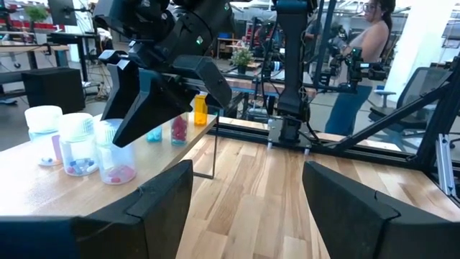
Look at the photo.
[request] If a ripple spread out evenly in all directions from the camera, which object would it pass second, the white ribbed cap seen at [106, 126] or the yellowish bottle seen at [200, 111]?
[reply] The yellowish bottle
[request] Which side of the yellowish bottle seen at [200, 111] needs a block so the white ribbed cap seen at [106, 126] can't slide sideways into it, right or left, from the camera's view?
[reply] Left
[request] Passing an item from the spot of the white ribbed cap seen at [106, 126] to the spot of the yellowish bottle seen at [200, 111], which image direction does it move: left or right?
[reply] Right
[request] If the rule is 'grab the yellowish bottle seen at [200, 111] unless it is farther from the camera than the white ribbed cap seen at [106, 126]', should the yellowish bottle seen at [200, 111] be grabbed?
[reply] No
